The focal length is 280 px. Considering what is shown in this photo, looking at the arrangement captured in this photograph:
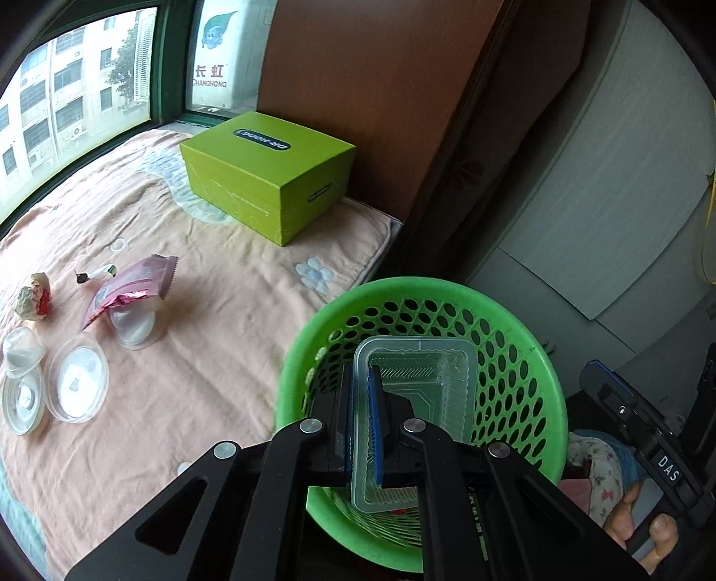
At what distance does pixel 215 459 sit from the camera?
0.198ft

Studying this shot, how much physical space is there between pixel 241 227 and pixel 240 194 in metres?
0.05

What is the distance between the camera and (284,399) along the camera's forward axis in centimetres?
17.7

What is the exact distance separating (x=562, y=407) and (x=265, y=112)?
1.840ft

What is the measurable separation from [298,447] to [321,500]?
0.11 meters

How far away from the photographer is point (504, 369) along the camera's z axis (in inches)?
11.28

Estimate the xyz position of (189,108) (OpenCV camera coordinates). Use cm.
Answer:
(-49.0, -57.0, 53.6)

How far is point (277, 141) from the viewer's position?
29.2 centimetres

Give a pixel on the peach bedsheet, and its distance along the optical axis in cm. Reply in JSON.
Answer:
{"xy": [224, 322], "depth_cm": 23.9}

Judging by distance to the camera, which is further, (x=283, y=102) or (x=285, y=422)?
(x=283, y=102)

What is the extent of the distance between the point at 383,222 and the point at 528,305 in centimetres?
51.3

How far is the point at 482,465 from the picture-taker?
6.5cm

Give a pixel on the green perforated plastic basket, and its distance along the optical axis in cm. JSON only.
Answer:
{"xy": [501, 372], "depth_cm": 28.7}

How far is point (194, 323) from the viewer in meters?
0.23

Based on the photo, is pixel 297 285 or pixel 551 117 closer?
pixel 297 285

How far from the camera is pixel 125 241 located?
26.3 centimetres

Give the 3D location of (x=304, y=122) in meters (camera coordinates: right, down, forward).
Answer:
(-0.079, -0.272, 0.341)

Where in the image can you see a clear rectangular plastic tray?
(414, 402)

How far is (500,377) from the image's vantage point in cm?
28.9

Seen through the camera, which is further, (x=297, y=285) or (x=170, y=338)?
(x=297, y=285)
